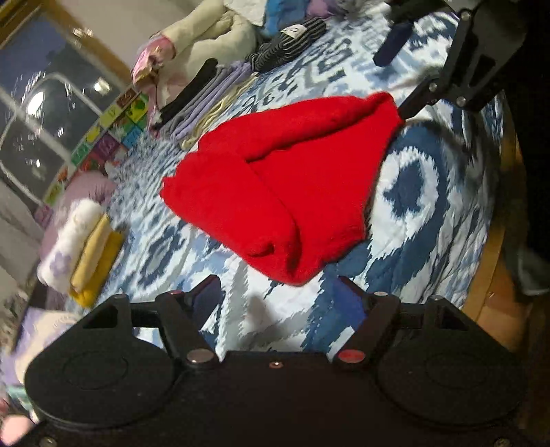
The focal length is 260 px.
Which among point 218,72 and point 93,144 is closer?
point 218,72

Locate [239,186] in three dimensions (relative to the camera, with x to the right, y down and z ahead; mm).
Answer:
(-34, -34, 238)

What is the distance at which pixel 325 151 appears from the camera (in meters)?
0.219

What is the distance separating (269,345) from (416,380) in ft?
0.392

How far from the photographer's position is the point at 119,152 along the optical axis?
1.554m

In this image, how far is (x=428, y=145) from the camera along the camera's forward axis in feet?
0.572

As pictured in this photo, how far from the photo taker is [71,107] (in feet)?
4.023

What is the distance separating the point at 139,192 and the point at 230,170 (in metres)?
0.539

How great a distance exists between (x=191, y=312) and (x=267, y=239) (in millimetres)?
86

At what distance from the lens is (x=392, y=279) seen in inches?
5.79

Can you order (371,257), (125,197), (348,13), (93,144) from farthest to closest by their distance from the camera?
(93,144) > (125,197) > (348,13) > (371,257)

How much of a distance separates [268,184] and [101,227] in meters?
0.406

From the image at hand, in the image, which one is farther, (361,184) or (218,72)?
(218,72)

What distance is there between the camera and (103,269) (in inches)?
17.38

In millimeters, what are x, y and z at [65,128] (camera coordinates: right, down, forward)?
(-1485, -664, 1258)

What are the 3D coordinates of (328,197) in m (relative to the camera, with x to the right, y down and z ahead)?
(0.039, -0.019, 0.189)

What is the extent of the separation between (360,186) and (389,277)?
0.222ft

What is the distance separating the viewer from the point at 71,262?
15.06 inches

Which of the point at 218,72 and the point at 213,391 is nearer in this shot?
the point at 213,391

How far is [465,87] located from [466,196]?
0.277 ft

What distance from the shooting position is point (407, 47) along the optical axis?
250mm

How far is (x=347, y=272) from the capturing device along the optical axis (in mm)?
157

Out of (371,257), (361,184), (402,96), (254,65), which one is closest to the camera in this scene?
(371,257)
